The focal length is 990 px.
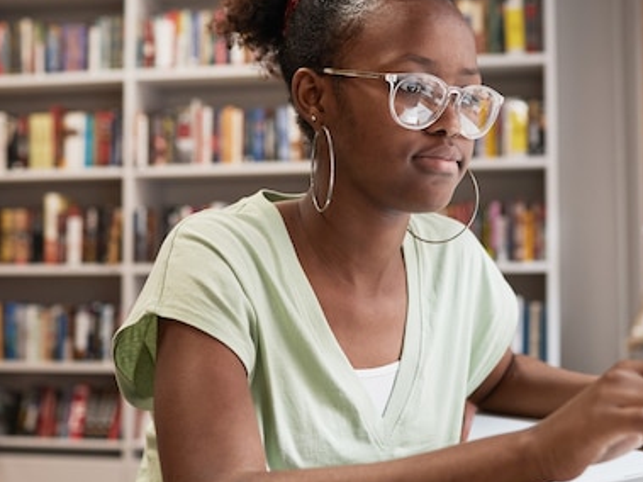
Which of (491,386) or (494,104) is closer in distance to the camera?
(494,104)

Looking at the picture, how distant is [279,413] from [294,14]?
20.5 inches

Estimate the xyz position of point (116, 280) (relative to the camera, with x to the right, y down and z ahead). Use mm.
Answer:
(-890, 173, 4313)

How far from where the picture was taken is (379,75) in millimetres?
1080

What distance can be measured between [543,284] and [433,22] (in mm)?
3009

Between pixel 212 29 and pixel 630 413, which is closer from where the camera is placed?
pixel 630 413

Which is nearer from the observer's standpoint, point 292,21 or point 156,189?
point 292,21

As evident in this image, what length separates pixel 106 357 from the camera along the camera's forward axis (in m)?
4.06

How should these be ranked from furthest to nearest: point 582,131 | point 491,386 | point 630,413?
point 582,131 → point 491,386 → point 630,413

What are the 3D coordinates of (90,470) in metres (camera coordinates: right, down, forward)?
(-0.91, 0.91, 3.93)

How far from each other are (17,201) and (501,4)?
2.25 meters

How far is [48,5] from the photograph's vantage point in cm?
440

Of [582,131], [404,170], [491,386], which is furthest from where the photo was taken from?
[582,131]

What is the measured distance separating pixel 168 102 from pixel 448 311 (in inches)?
129

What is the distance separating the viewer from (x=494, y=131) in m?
3.79

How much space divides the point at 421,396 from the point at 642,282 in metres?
2.99

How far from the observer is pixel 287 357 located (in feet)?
3.42

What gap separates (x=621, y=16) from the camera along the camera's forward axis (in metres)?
3.97

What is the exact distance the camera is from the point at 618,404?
71 cm

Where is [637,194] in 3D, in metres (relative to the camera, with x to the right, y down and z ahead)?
(1.24, -0.18, 3.84)

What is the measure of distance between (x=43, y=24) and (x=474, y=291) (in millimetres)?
3431

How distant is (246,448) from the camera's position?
2.79 feet

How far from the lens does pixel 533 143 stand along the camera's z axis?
3748mm
